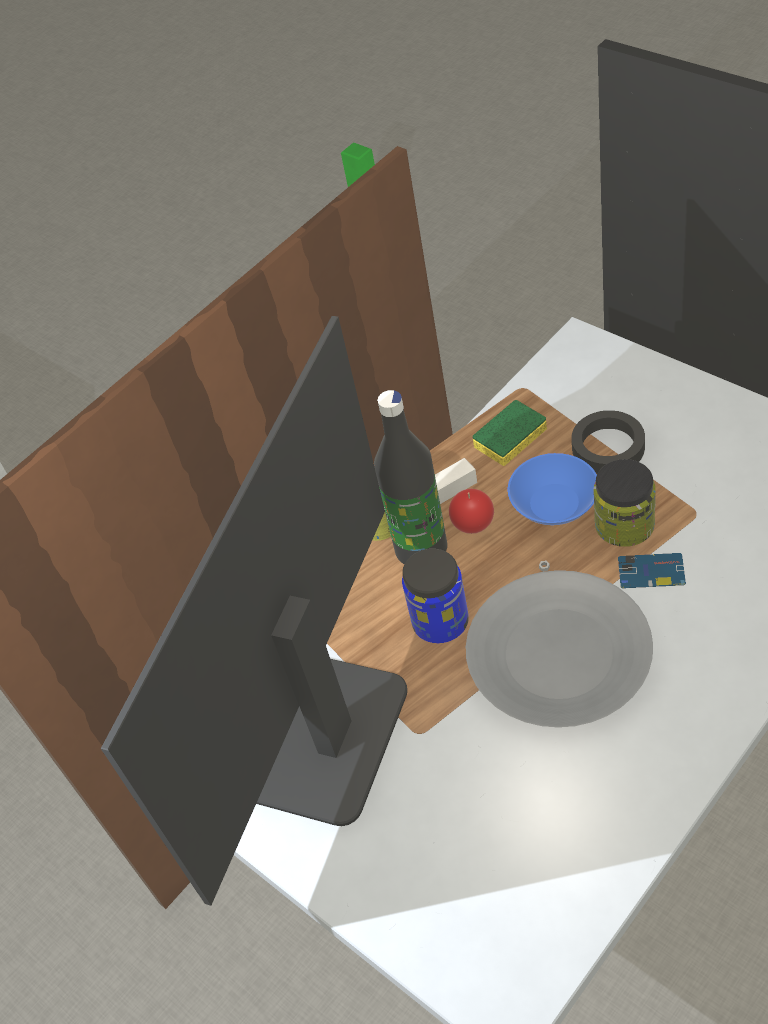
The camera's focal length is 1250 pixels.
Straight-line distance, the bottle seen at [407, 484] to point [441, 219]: 231 centimeters.
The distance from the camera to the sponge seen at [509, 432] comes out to 185 centimeters.
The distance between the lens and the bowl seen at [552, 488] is 180 centimeters.
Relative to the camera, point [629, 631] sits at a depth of 162 centimeters.
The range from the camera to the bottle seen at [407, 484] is 161 centimeters.
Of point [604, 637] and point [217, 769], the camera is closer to point [217, 769].
